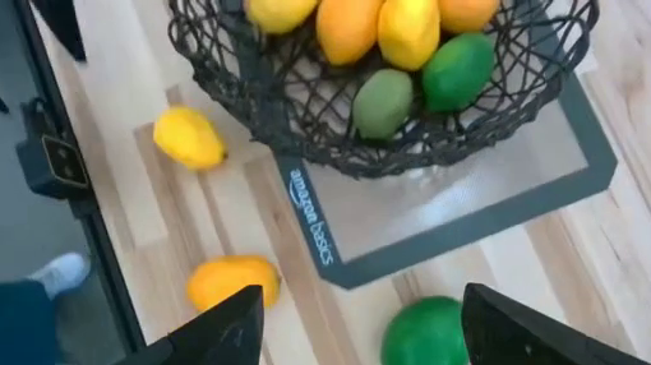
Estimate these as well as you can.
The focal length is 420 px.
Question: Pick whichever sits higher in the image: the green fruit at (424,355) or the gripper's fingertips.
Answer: The gripper's fingertips

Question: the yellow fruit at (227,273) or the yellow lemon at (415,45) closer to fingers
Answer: The yellow fruit

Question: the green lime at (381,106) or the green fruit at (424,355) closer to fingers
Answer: The green fruit

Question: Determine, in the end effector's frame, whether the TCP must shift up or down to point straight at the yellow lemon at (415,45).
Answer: Up

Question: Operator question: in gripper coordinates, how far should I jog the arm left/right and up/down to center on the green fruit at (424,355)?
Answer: Right by 2.6 inches and down by 5.7 inches

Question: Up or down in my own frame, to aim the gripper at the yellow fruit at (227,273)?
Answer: Down

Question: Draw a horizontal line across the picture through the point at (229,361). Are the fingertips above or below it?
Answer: Above

